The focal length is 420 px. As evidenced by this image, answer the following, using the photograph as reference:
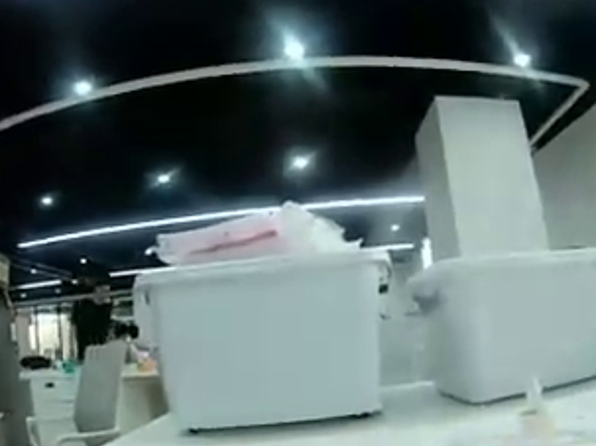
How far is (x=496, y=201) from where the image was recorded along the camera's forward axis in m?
2.791

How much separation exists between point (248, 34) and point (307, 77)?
2.319ft

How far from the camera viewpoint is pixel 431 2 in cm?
241.5

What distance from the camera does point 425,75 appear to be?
3.214 meters

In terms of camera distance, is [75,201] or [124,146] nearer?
[124,146]

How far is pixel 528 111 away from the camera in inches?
136.77

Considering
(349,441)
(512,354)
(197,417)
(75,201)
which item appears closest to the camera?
(349,441)

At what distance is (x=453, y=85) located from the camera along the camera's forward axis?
10.735 ft

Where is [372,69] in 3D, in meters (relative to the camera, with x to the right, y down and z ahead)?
(0.544, -1.258, 3.192)

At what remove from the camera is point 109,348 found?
1.632 metres

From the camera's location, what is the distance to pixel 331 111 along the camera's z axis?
3.731m

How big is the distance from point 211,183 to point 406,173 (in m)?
2.312

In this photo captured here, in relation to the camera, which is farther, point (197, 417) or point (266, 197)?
point (266, 197)

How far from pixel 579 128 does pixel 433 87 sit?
1.530 metres

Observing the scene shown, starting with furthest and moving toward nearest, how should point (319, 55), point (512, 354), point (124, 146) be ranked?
point (124, 146) > point (319, 55) > point (512, 354)

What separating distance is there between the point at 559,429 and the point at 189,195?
5.058 m

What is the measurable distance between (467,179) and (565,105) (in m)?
1.563

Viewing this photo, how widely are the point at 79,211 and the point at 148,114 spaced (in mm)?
2277

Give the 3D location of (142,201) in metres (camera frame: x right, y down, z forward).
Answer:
(-2.014, -0.323, 5.085)

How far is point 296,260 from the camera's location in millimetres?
646

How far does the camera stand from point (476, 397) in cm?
57.9

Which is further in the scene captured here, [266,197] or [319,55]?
[266,197]

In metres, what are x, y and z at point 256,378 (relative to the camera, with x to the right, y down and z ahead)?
(-0.075, 0.244, 0.637)
